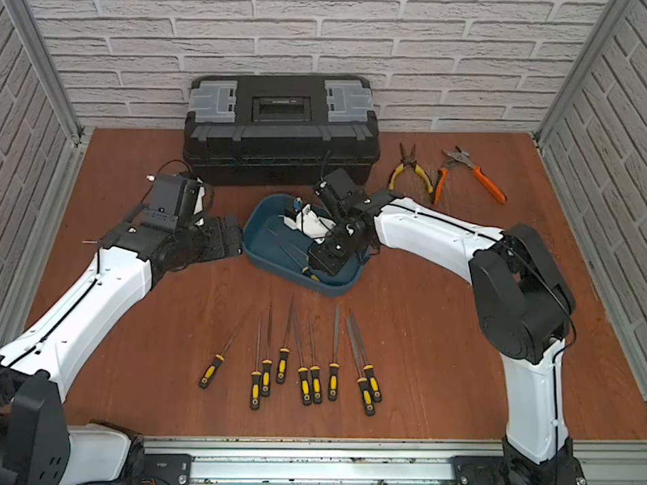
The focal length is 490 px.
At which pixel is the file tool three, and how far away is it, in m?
(267, 364), 0.862 m
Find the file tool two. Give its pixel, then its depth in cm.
(256, 376), 85.2 cm
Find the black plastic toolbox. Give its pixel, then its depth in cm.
(241, 130), 99.5 cm
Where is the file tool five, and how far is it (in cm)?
(305, 382), 84.2 cm
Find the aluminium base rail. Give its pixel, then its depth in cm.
(230, 479), 76.8 cm
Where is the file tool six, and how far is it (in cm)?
(315, 396), 82.4 cm
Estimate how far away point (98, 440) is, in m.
0.584
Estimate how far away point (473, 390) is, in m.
0.841
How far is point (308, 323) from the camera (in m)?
0.919
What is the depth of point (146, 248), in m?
0.585
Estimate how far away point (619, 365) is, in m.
0.880
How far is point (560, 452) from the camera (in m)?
0.648
